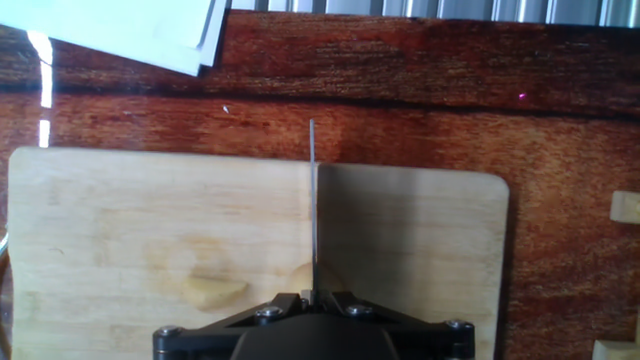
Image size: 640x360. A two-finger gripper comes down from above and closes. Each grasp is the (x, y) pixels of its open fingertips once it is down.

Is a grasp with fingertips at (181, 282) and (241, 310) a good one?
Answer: No

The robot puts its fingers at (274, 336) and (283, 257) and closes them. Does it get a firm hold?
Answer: No

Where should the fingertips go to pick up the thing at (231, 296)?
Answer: [[207, 328], [216, 264]]

